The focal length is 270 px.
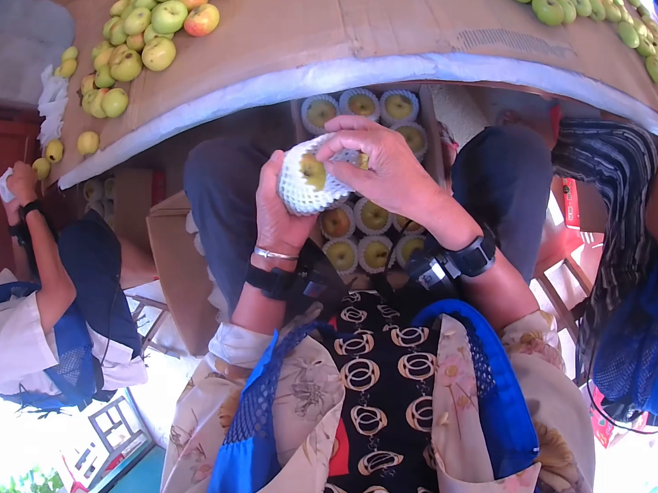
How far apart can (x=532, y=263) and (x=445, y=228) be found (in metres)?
0.156

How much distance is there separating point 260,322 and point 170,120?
35.3cm

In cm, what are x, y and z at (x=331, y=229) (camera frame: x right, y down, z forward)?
(0.5, -3.6, 59.7)

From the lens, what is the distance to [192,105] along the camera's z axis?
351 mm

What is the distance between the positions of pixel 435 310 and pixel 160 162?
33.36 inches

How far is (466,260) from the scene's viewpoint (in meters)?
0.238

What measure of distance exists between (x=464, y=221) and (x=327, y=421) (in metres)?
0.209

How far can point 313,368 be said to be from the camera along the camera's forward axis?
0.236m

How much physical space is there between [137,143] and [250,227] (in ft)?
0.998

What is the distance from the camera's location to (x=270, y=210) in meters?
0.283

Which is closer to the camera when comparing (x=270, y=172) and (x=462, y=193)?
(x=270, y=172)

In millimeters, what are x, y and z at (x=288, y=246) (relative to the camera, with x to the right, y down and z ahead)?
(-45, 0, 300)

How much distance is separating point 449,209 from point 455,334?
11.7cm

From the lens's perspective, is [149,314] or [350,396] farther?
[149,314]

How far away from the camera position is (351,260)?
0.594 metres

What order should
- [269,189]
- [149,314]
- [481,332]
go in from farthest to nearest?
[149,314], [269,189], [481,332]

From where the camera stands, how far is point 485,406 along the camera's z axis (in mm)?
151

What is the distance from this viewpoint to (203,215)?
31.4 centimetres

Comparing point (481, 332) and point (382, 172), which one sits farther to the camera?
point (382, 172)

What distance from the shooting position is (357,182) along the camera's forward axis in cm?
24.6

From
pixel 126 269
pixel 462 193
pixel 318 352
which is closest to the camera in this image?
pixel 318 352

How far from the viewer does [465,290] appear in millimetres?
273

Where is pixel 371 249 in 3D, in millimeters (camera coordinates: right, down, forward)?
(90, 5, 574)
